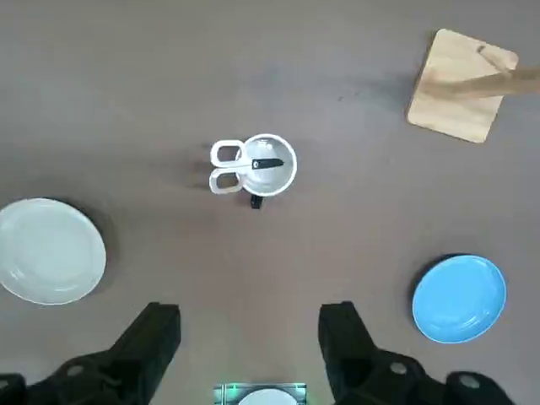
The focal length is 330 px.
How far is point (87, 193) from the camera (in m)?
0.58
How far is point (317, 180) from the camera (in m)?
0.60
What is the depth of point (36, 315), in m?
0.62
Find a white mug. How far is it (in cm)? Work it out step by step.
Location: (263, 181)
Edge pixels: (253, 137), (253, 195)
Size in the image = 195 - 137 = 58 px
True size ≈ 9.2 cm
Distance = focal length × true size / size in the image = 330 × 9.2 / 58 = 52.3 cm
